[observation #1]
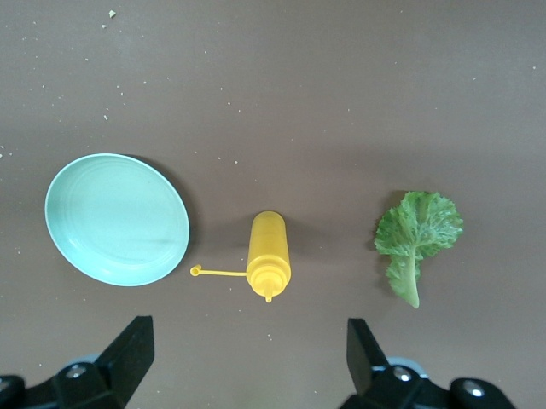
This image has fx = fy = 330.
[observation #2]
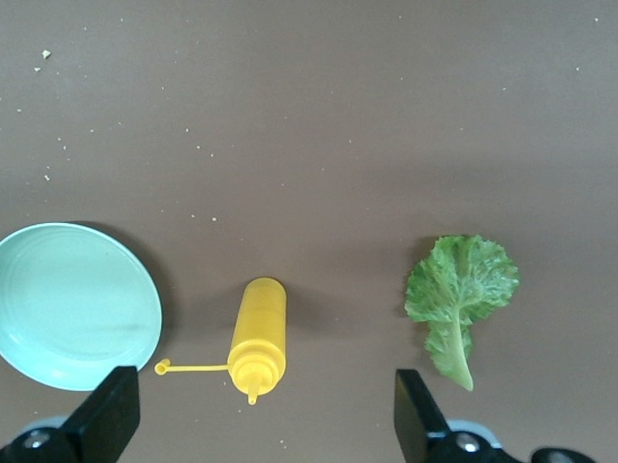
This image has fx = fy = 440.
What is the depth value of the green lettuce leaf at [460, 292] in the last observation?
47 cm

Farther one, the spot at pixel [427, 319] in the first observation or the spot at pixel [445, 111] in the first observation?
The spot at pixel [427, 319] in the first observation

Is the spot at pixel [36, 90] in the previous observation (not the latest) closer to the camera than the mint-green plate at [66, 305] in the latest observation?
Yes

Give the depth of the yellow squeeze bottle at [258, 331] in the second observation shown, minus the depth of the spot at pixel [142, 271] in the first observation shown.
-12 cm

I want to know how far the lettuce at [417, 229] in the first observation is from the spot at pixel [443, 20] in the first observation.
26 cm

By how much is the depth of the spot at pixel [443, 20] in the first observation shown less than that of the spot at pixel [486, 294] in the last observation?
8 cm

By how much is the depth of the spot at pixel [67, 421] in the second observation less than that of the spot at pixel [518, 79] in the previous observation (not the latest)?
30 cm

